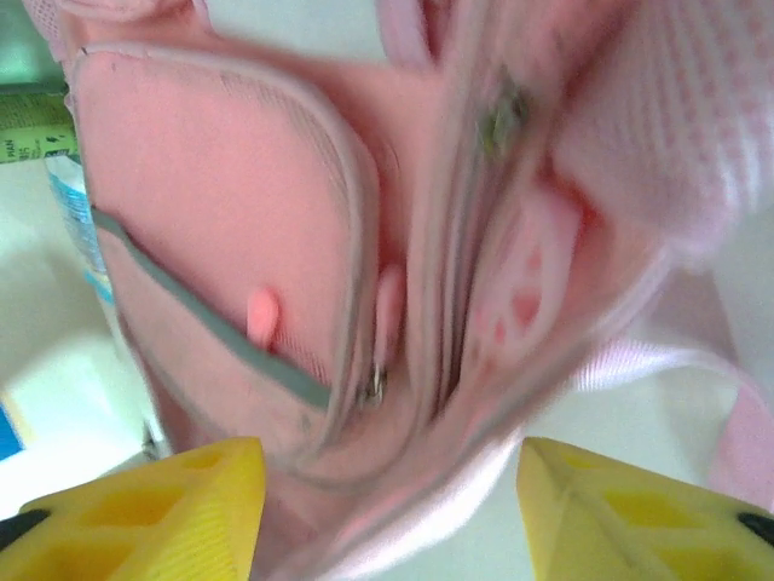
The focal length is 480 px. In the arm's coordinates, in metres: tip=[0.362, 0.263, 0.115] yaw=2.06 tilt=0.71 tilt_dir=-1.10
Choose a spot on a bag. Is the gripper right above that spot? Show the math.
Bag: at (371, 254)
Spot straight below the gripper: (507, 359)
Gap right in the picture: about -0.047 m
Gap up in the picture: about 0.018 m
Picture right, in the arm's axes = (cos(yaw), sin(yaw)) = (cos(2.06), sin(2.06)) = (-0.470, 0.883)
Picture up, in the arm's axes = (-sin(yaw), cos(yaw)) = (-0.883, -0.470)
Move = gap right * picture right + gap up * picture up = -0.047 * (-0.470, 0.883) + 0.018 * (-0.883, -0.470) = (0.006, -0.050) m
New position = tip + move = (0.362, 0.263) + (0.006, -0.050) = (0.368, 0.213) m
Length of the move = sqrt(0.006^2 + (-0.050)^2) = 0.050 m
Lined up (within 0.02 m)? 0.050 >= 0.02, so no
